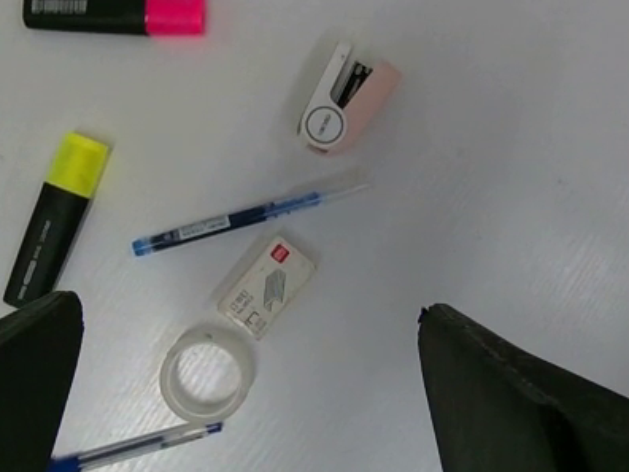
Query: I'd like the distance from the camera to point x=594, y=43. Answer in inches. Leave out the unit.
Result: 15.3
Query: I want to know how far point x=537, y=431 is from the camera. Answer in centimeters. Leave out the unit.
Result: 8.4
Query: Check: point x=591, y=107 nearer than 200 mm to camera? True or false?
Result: false
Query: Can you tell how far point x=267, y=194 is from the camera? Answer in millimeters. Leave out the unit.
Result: 367
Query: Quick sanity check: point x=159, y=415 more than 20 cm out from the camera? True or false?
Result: true
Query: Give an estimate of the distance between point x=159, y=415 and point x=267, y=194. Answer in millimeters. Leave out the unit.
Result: 143
